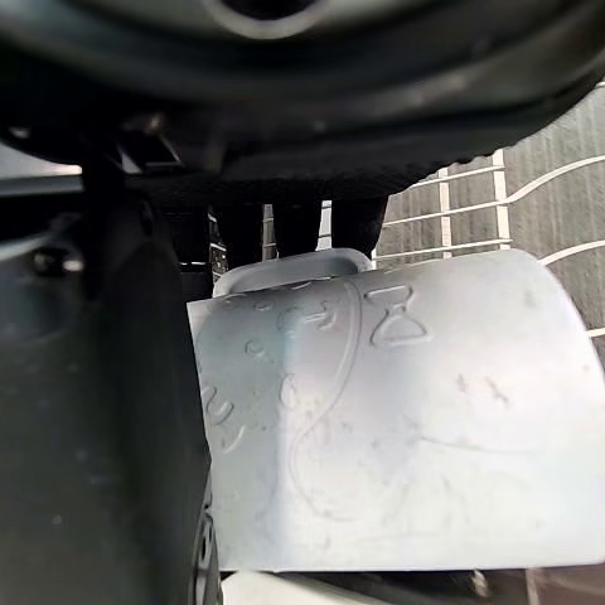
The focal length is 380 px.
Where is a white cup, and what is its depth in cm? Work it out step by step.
Location: (406, 415)
Edges: (404, 265), (410, 570)
Span in pixels = √((410 − 404)² + (570 − 265)²) = 305 px
Physical span ≈ 5.9 cm
Depth = focal length × physical span ÷ span in pixels = 380 × 5.9 ÷ 305 = 7.4 cm
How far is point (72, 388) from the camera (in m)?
0.04
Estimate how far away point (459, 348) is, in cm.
7.1
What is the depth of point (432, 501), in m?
0.07
